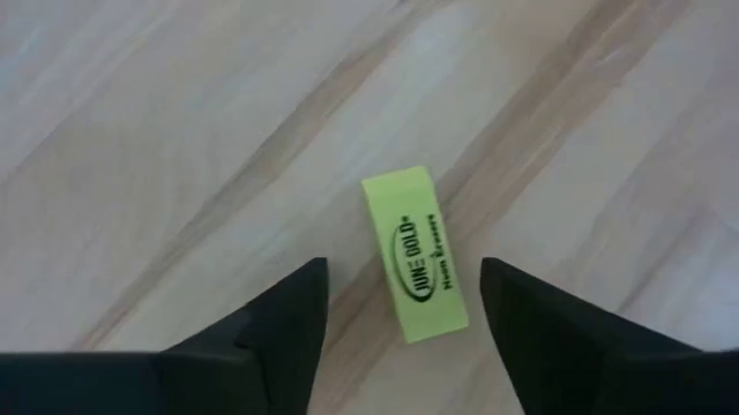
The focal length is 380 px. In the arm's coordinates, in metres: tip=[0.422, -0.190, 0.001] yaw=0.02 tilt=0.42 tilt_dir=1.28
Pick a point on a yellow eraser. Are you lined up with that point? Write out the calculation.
Yellow eraser: pixel (401, 196)
Spot straight below the gripper: (407, 275)
Offset right in the image ≈ -0.002 m
Offset up in the image ≈ 0.023 m
Image right, in the arm's axes = (cos(yaw), sin(yaw)) = (cos(0.02), sin(0.02)) = (1.000, 0.020)
Image up, in the arm's axes = (-sin(yaw), cos(yaw)) = (-0.020, 1.000)
Move = offset right × image right + offset up × image up = -0.002 × (1.000, 0.020) + 0.023 × (-0.020, 1.000) = (-0.002, 0.023) m
New position = tip + move = (0.422, -0.190) + (-0.002, 0.023) = (0.420, -0.167) m
Distance to move = √((-0.002)² + 0.023²) = 0.023 m
Lined up (within 0.02 m)? 0.023 ≥ 0.02, so no
